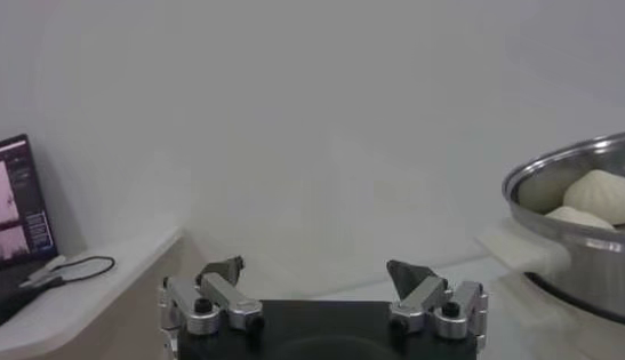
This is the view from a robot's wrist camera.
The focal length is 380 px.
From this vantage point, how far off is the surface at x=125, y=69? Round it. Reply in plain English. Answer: Its depth is about 69 cm.
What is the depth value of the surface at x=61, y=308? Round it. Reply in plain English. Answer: Looks like 48 cm.
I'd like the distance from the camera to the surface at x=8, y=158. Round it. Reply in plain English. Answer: The camera is 71 cm from the surface at x=8, y=158.
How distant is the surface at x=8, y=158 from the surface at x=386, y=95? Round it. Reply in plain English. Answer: About 74 cm.
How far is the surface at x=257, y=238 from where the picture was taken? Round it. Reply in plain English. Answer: Maybe 73 cm.
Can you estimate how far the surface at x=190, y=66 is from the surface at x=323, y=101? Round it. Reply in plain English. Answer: 25 cm
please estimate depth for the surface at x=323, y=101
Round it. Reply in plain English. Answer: Estimated at 67 cm.
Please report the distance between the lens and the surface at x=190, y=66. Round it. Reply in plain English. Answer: The surface at x=190, y=66 sits about 68 cm away.
